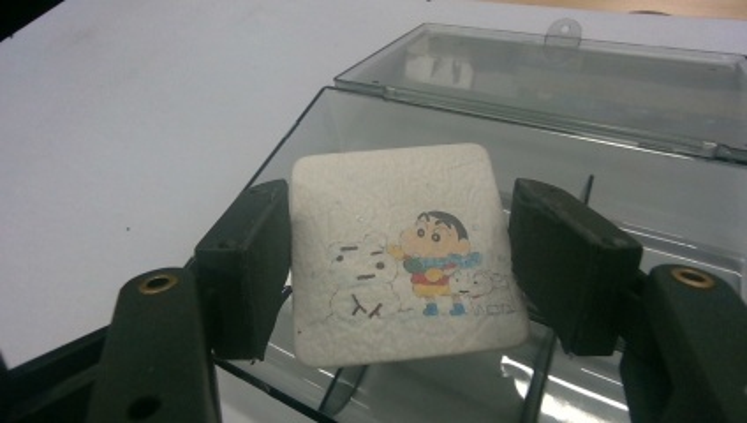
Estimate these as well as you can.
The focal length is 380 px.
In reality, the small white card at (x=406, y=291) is 2 in wide.
